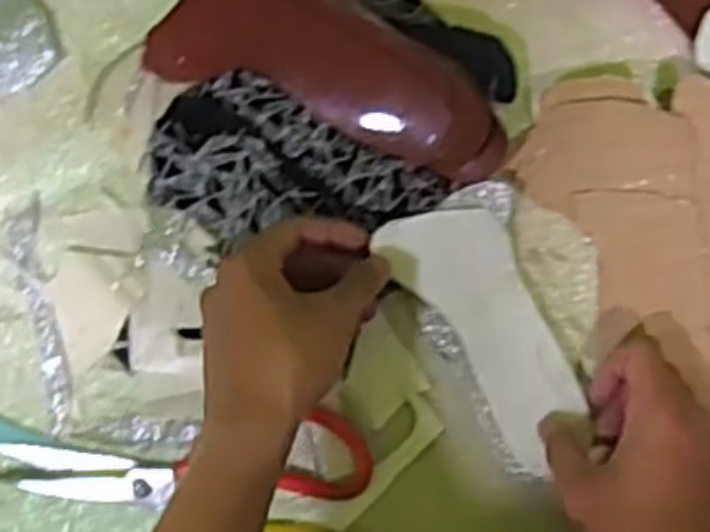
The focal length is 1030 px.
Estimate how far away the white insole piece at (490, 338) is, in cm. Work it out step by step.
Opposite edges: (384, 226), (547, 478)
Real size ≈ 17.0 cm
Size in pixels = sqrt((547 - 384)^2 + (478 - 226)^2) = 300 px
Distance = focal length * real size / size in pixels = 1030 * 17.0 / 300 = 58.4 cm
